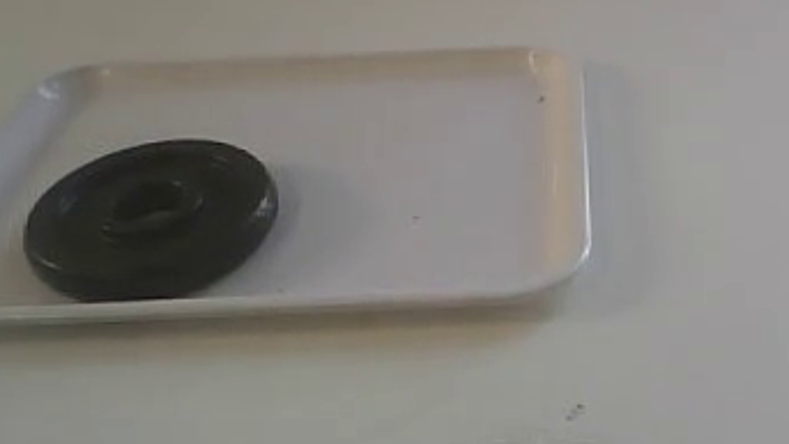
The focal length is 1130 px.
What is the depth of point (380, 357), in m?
0.38
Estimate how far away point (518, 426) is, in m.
0.35
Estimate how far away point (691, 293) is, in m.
0.39
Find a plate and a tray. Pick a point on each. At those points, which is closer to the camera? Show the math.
Plate: pixel (152, 217), depth: about 42.4 cm
Tray: pixel (475, 159), depth: about 47.6 cm
Depths: 42.4 < 47.6
Closer to the camera: plate
